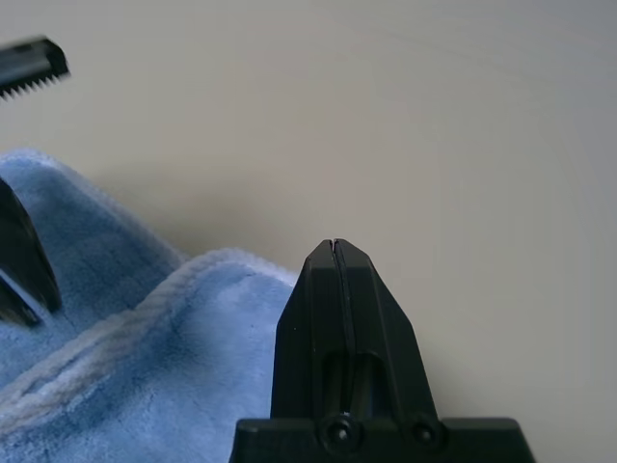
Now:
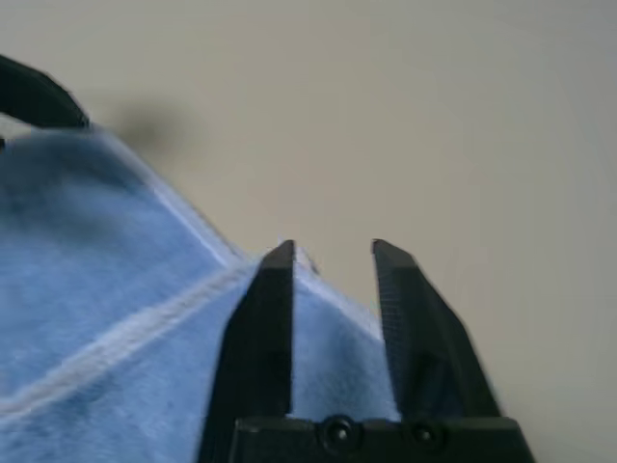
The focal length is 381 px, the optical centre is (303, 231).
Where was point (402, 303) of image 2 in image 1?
on the gripper
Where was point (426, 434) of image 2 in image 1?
on the gripper
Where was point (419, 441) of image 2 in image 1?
on the gripper
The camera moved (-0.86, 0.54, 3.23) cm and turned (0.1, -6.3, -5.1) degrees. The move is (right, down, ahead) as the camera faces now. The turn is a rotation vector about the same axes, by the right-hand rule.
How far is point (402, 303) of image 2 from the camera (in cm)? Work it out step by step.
In image 1: it moves with the camera, so can't triangulate
Estimated depth ≈ 9.7 cm
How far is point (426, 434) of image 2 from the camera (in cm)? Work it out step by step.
In image 1: it moves with the camera, so can't triangulate
Estimated depth ≈ 6.3 cm
